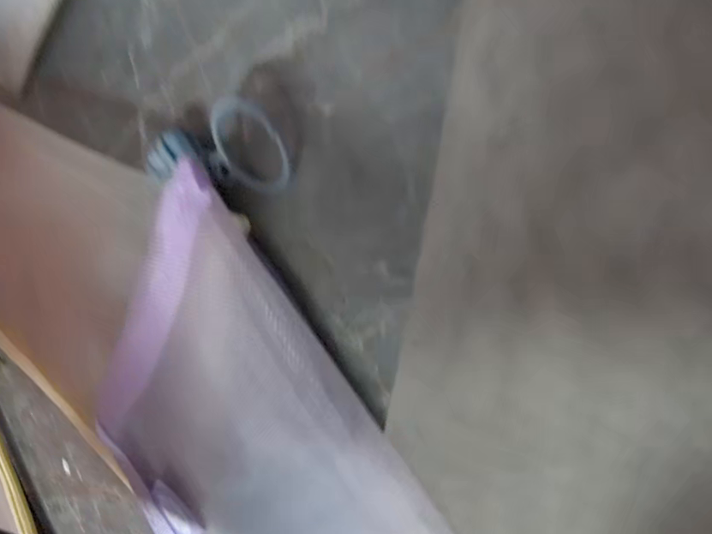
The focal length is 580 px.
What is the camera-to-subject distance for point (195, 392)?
0.18 meters

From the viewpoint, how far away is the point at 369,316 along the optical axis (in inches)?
5.30

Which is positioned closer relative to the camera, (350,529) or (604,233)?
(604,233)

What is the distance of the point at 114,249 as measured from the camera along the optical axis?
7.93 inches

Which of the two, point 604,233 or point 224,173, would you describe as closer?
point 604,233

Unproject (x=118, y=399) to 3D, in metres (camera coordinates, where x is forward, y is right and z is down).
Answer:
(0.201, -0.086, 0.045)

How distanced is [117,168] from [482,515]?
0.15 meters

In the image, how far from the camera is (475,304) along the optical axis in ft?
0.39

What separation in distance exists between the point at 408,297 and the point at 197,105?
0.08 m

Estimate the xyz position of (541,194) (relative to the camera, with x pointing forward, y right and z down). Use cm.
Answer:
(10.6, 3.2, -1.1)

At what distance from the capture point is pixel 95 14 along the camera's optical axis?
0.598 feet

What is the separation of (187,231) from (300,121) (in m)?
0.05

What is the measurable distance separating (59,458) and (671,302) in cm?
28.2

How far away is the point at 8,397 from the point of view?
307 mm

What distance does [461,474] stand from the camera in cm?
12.6

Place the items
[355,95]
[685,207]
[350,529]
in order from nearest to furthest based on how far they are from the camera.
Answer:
[685,207] → [355,95] → [350,529]

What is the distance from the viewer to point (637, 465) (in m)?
0.10
